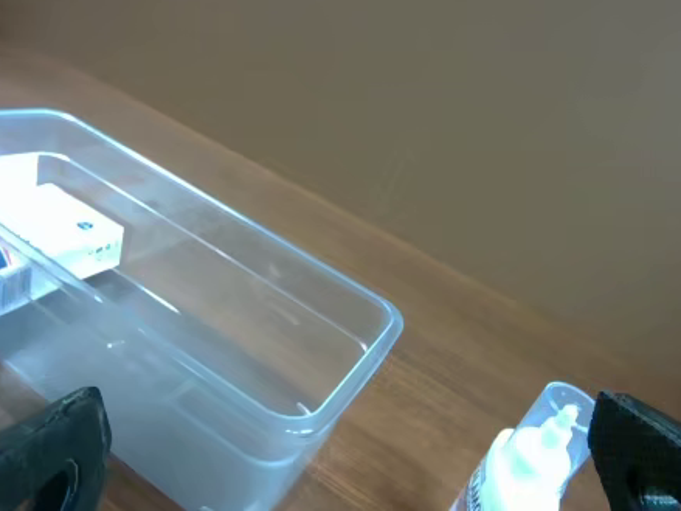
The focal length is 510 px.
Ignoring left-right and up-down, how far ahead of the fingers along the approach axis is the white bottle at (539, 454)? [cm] 8.8
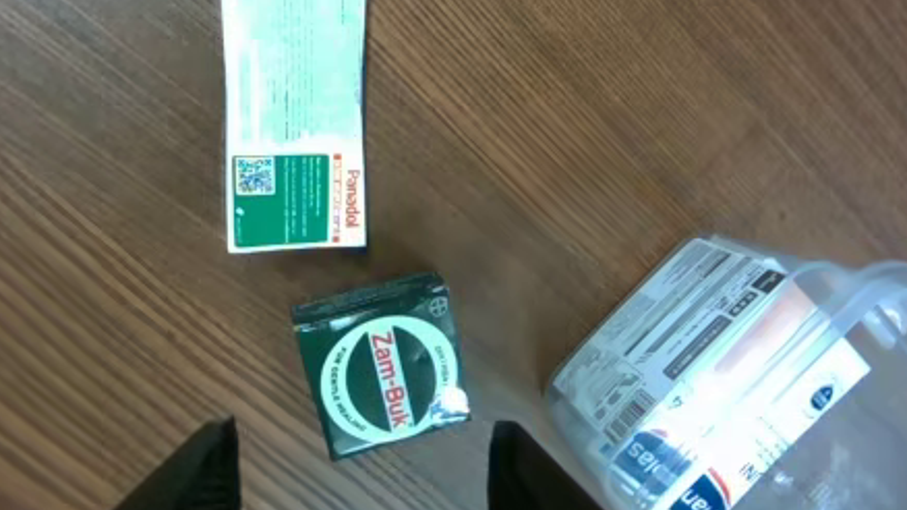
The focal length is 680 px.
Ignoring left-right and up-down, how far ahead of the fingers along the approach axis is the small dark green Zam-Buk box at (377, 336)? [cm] 14.2
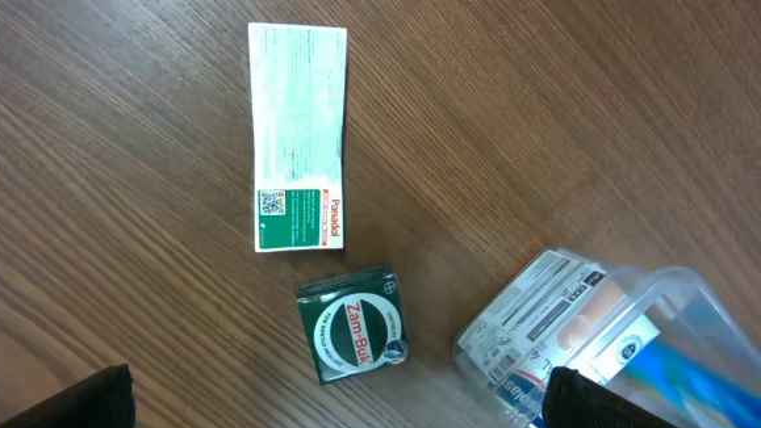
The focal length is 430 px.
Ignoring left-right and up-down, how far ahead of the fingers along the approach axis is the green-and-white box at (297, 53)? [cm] 16.8
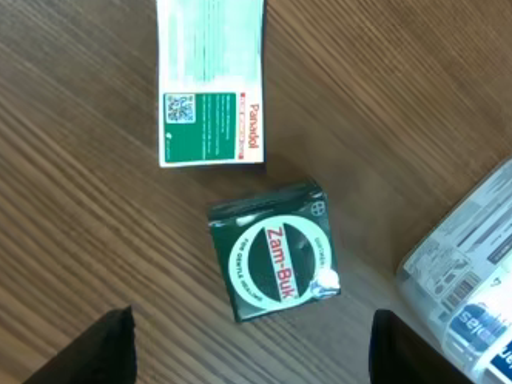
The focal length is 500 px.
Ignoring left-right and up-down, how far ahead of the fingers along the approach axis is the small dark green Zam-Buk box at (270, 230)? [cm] 14.4
